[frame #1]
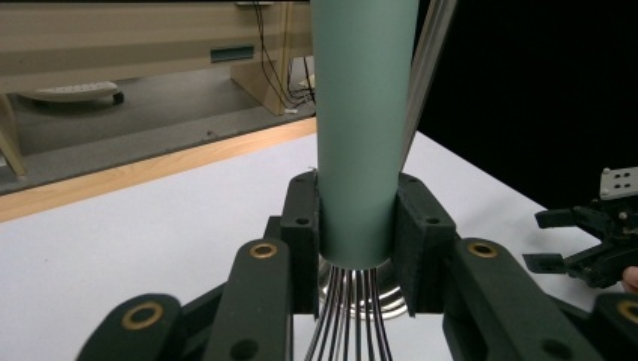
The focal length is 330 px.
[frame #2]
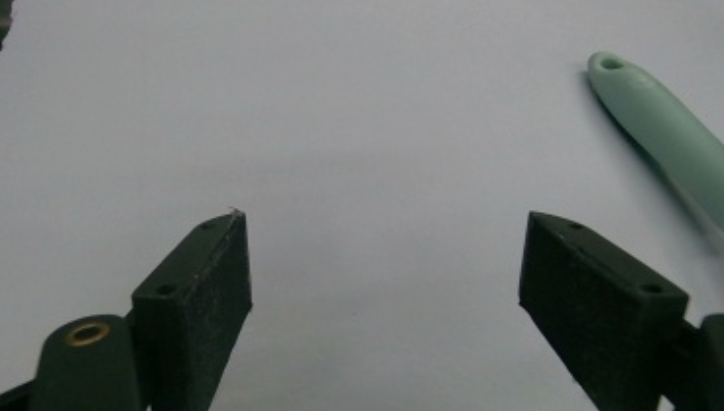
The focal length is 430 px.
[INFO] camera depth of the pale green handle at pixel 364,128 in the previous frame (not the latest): 79 millimetres
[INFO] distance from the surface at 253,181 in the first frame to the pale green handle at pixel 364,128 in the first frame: 403 millimetres
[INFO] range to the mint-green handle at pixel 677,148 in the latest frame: 196 millimetres
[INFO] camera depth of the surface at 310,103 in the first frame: 2036 millimetres
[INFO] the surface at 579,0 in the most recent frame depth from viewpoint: 321 millimetres
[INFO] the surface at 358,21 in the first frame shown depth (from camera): 70 millimetres
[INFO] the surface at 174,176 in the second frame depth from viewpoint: 174 millimetres
